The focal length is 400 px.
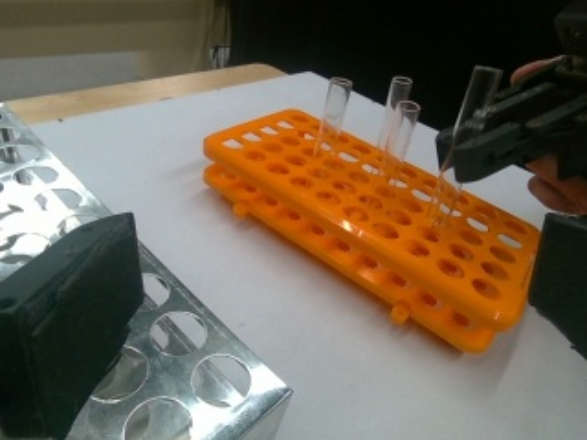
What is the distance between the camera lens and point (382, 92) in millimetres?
1239

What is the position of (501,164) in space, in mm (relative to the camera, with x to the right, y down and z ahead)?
(118, -32, 225)

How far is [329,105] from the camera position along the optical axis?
26.9 centimetres

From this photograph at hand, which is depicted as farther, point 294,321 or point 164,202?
point 164,202

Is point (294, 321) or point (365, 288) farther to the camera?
point (365, 288)

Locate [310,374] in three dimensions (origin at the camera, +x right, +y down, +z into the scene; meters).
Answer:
(0.010, 0.086, 0.220)

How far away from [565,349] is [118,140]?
400 mm

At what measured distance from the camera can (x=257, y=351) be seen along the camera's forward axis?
225mm

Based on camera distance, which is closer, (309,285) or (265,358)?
(265,358)

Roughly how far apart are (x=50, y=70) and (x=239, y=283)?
190.7 centimetres

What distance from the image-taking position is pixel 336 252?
27.5 cm

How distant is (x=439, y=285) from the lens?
0.752ft

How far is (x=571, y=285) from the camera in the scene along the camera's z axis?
0.08 metres

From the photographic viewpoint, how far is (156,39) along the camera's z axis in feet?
5.33

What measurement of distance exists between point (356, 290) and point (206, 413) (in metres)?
0.17

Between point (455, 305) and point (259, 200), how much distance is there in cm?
15.4

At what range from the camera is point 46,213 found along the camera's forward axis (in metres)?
0.17
